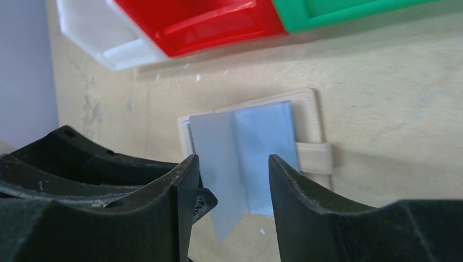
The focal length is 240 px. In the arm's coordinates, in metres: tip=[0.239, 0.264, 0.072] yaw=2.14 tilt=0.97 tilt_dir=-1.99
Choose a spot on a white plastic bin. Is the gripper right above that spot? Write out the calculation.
White plastic bin: pixel (99, 27)
Where the gripper would land: (273, 147)
Error right in the picture ≈ -0.205 m
Error up in the picture ≈ 0.121 m
Picture right, in the arm's axes = (cos(yaw), sin(yaw)) = (cos(2.14), sin(2.14)) = (-0.539, 0.842)
Picture up, in the arm's axes = (-sin(yaw), cos(yaw)) = (-0.842, -0.539)
Move = error right * picture right + error up * picture up = -0.205 * (-0.539, 0.842) + 0.121 * (-0.842, -0.539) = (0.009, -0.238) m
New position = tip + move = (0.239, 0.264) + (0.009, -0.238) = (0.248, 0.026) m
Distance to move = sqrt(0.009^2 + (-0.238)^2) = 0.238 m
Lined up (within 0.02 m)? 0.238 >= 0.02, so no
